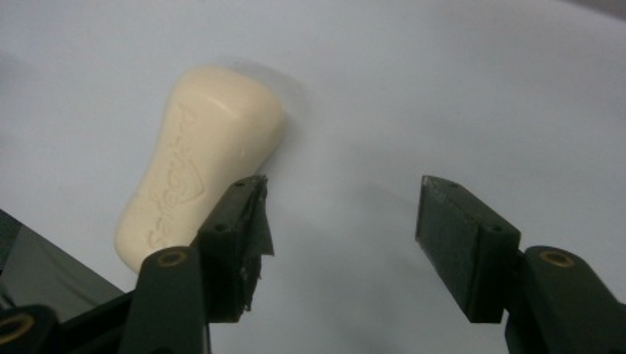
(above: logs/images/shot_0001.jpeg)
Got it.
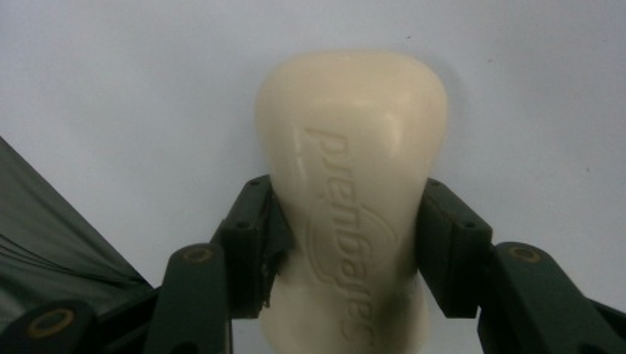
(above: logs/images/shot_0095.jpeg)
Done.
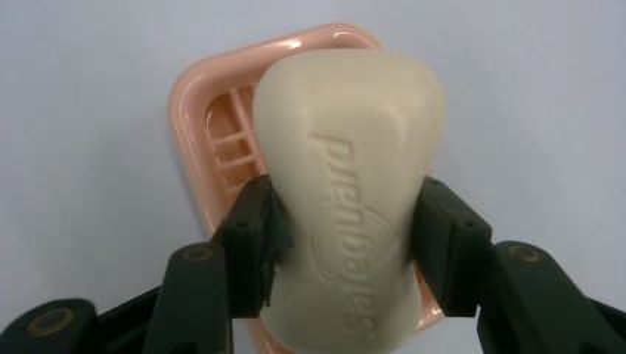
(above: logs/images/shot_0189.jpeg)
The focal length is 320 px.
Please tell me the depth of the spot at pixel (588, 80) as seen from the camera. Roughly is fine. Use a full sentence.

The distance from the camera to the spot at pixel (588, 80) comes out to 18 centimeters.

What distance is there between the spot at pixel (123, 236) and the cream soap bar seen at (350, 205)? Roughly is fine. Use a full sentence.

In the real scene, the spot at pixel (123, 236) and the cream soap bar seen at (350, 205) are separated by 11 centimeters, point to point.

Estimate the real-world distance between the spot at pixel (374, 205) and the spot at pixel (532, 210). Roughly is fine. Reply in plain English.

Straight-line distance, the spot at pixel (374, 205) to the spot at pixel (532, 210): 14 centimeters.

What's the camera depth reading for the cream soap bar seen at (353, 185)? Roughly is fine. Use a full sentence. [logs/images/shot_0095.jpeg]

Looking through the camera, the cream soap bar seen at (353, 185) is about 8 centimeters away.

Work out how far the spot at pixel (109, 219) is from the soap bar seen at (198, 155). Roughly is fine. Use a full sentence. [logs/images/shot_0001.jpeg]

From the spot at pixel (109, 219) to the soap bar seen at (198, 155) it is 8 centimeters.

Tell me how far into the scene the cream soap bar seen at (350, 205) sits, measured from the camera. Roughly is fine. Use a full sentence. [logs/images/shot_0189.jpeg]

Along the camera's viewing axis, the cream soap bar seen at (350, 205) is 8 centimeters out.

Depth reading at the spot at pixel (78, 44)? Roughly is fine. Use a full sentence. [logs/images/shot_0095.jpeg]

Relative to the camera, the spot at pixel (78, 44) sits at a depth of 11 centimeters.

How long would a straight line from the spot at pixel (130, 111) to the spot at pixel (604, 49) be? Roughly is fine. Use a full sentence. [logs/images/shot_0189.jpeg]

The spot at pixel (130, 111) and the spot at pixel (604, 49) sit about 26 centimeters from each other.

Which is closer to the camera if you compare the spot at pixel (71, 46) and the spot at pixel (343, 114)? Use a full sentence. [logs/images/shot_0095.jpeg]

Out of the spot at pixel (71, 46) and the spot at pixel (343, 114), closest to the camera is the spot at pixel (343, 114).

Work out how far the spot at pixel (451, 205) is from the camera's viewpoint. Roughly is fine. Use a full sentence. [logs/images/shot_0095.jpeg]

The spot at pixel (451, 205) sits 8 centimeters from the camera.

